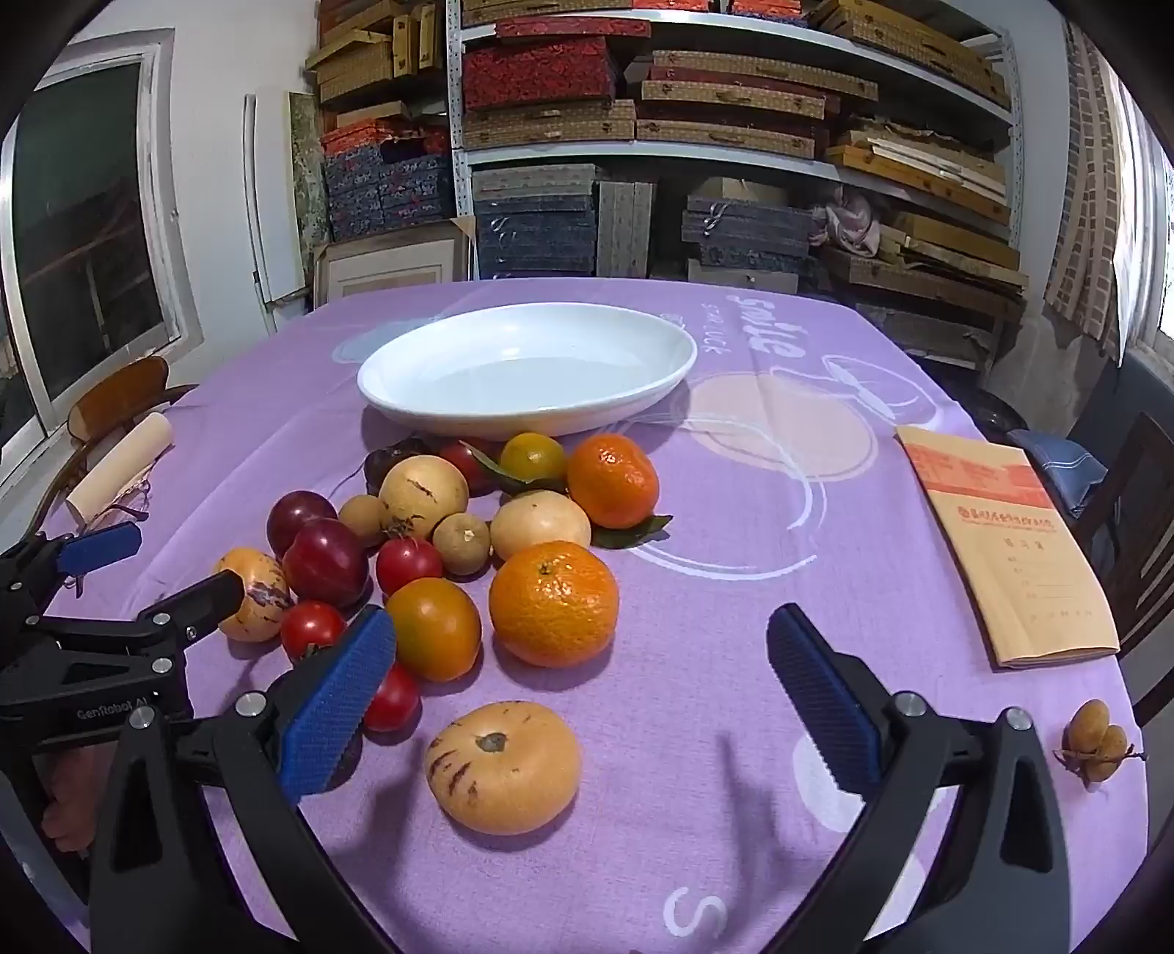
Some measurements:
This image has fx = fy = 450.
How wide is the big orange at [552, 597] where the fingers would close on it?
4.6 centimeters, roughly.
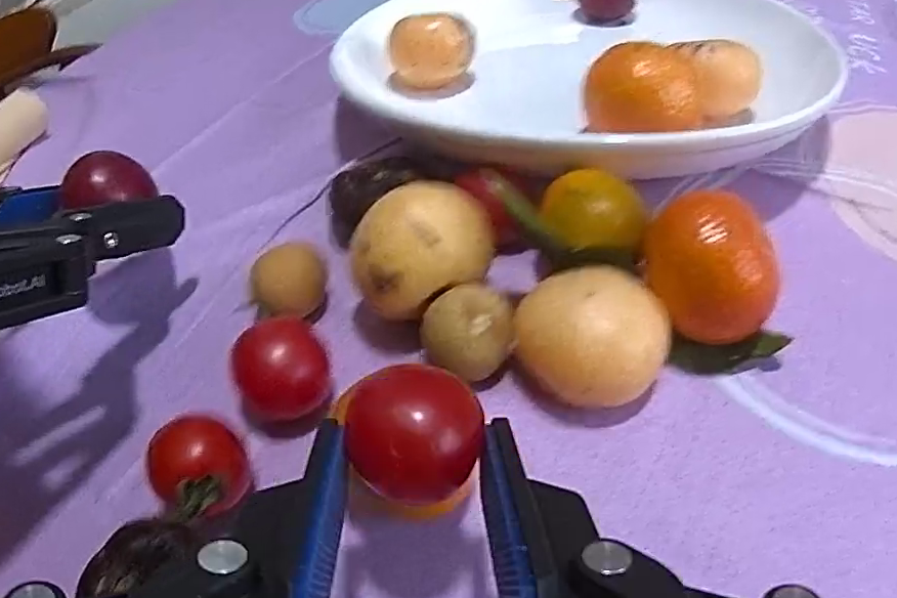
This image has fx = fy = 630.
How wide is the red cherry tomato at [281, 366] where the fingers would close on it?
2.9 centimeters, roughly.
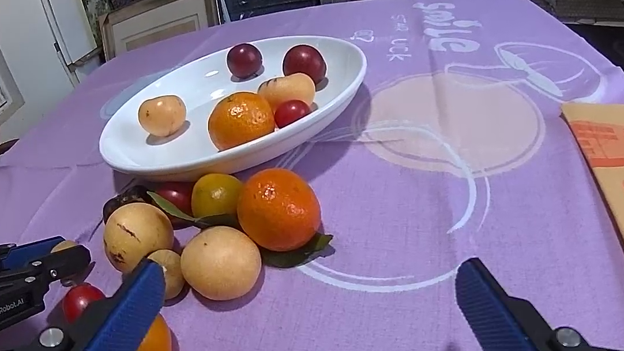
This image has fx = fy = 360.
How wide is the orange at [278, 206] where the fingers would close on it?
4.6 centimeters, roughly.
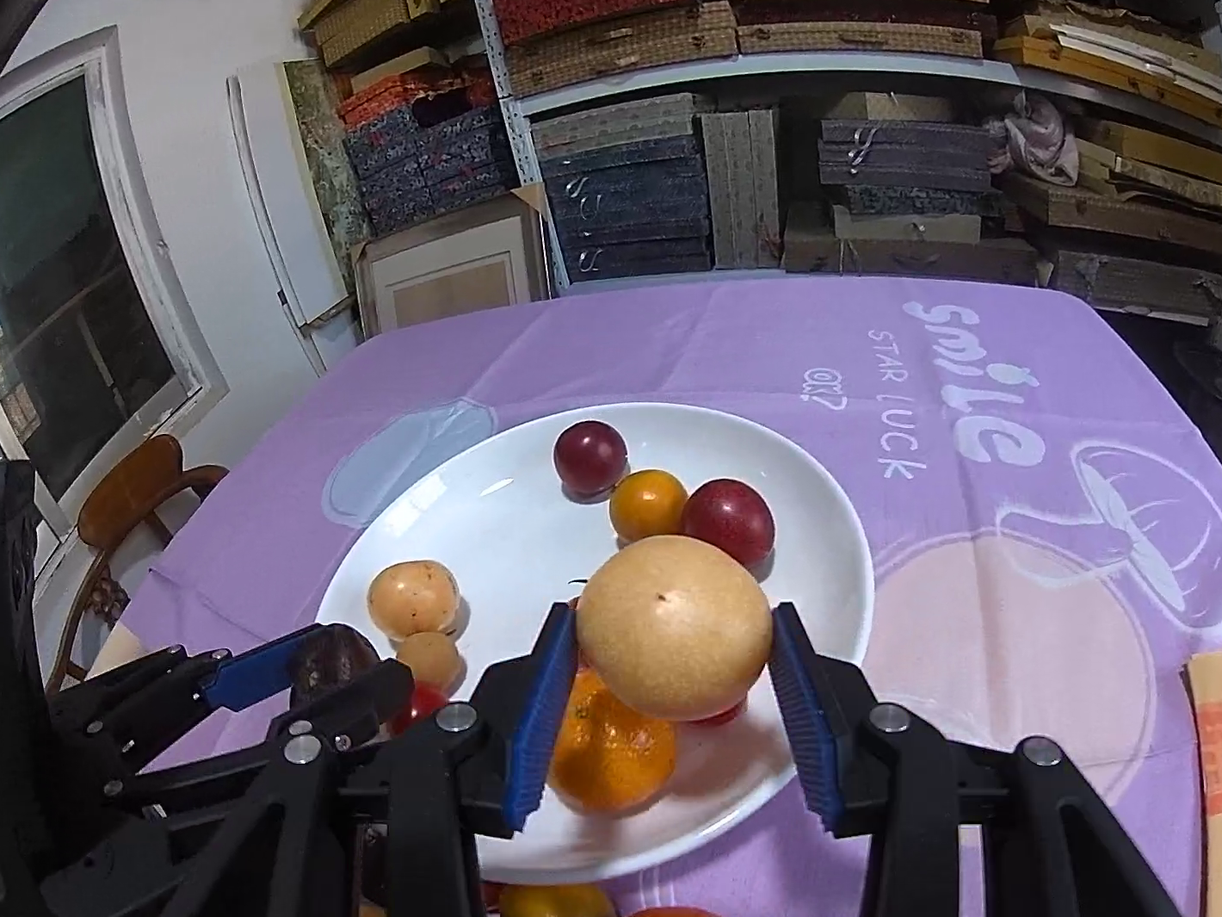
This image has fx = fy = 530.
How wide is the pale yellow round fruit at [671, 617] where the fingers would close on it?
4.2 centimeters, roughly.
